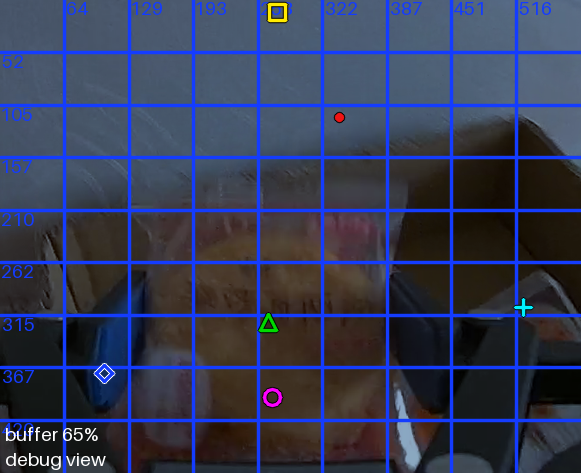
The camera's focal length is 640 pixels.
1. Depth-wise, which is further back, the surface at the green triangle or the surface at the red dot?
The surface at the red dot.
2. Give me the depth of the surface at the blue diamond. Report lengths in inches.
4.1 in.
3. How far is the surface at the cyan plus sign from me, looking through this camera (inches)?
10.6 in.
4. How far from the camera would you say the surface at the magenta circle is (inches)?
4.6 in.
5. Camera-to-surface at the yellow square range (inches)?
9.9 in.
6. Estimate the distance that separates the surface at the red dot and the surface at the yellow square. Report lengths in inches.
2.6 in.
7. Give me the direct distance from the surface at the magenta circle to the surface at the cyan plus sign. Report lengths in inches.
7.3 in.
